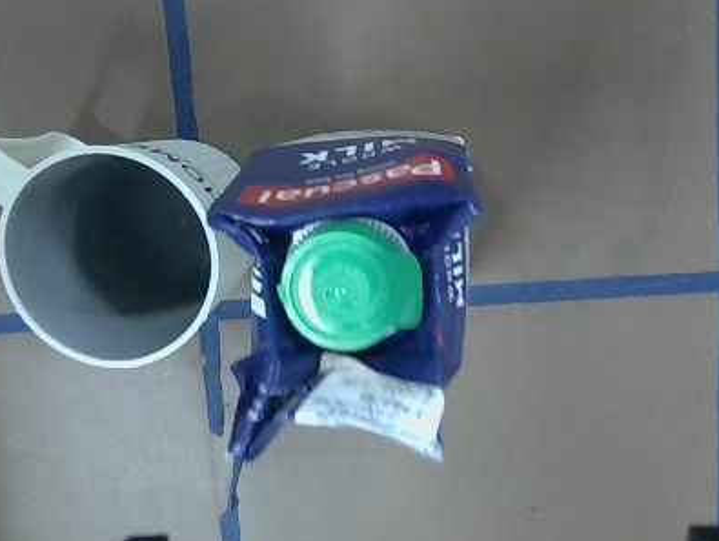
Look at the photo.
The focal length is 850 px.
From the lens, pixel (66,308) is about 33 cm away.
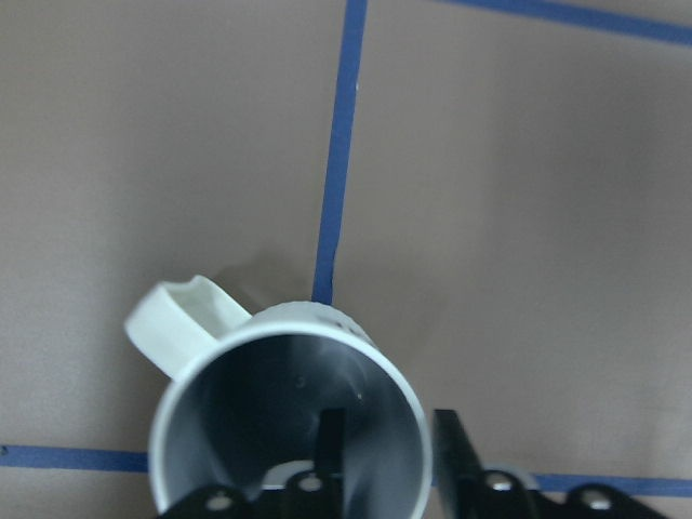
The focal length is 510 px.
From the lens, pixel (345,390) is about 22 cm away.
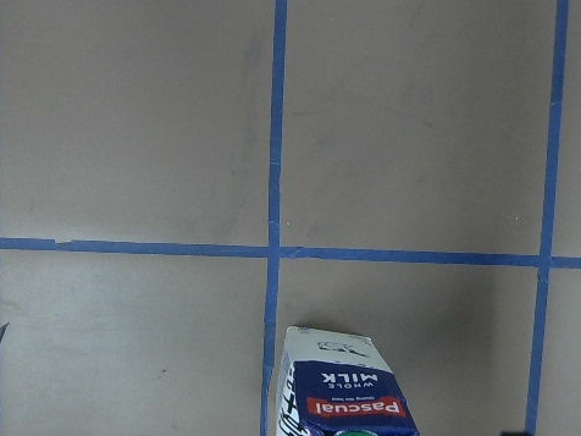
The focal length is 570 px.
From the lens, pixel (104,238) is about 49 cm away.
